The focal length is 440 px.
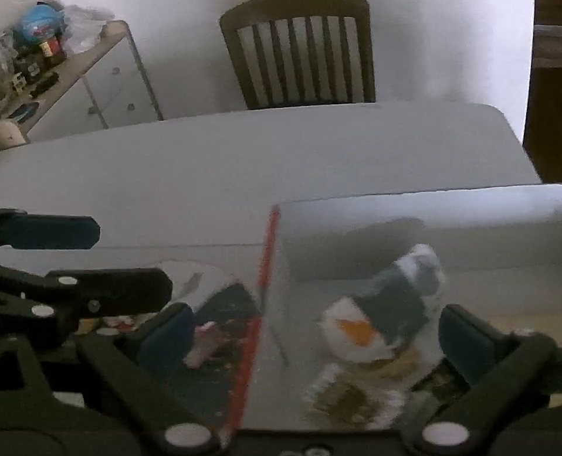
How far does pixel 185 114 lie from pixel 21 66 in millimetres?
621

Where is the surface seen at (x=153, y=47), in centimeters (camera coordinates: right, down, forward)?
(-43.6, -59.8, 133.2)

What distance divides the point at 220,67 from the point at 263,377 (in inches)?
49.21

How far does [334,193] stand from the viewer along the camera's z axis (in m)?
0.531

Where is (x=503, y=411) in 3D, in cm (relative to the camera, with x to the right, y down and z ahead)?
(3.6, 3.1, 6.2)

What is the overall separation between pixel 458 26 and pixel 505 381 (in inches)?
51.77

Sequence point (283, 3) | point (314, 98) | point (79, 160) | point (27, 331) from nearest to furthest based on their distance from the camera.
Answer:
1. point (27, 331)
2. point (79, 160)
3. point (283, 3)
4. point (314, 98)

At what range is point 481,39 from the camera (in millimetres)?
1135

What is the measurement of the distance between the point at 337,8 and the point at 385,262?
0.938 meters

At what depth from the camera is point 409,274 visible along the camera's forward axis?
0.321 metres

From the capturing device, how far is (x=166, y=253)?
522 mm

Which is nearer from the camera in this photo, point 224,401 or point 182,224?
point 224,401

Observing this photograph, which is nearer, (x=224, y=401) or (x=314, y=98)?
(x=224, y=401)

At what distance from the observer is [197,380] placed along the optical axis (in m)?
0.388

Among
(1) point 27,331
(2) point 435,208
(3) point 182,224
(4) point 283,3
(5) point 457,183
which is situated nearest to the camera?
(1) point 27,331

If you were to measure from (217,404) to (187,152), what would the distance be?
0.423 metres

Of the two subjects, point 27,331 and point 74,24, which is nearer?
point 27,331

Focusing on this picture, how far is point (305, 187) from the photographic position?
552 millimetres

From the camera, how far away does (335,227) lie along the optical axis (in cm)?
38.1

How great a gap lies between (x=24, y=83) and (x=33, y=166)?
1.722 feet

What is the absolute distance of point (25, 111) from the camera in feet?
3.098

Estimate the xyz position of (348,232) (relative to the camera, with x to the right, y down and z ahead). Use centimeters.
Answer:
(5.9, 0.4, 38.4)

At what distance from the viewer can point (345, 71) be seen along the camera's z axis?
4.037 feet
